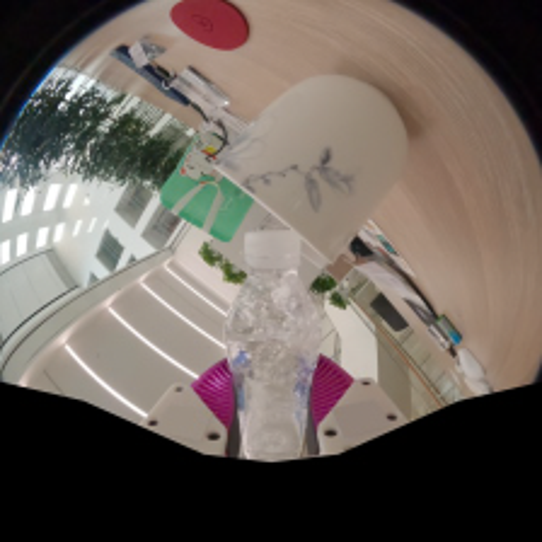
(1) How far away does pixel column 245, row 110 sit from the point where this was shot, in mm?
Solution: Maybe 250 millimeters.
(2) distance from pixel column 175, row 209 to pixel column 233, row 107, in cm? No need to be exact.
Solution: Best guess: 35 centimeters.
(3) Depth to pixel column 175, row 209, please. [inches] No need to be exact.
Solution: I'd estimate 21 inches.
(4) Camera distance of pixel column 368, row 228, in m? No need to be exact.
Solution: Depth: 0.35 meters.
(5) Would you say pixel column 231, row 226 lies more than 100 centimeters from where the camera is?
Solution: no
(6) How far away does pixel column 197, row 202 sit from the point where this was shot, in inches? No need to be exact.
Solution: 21 inches, roughly.
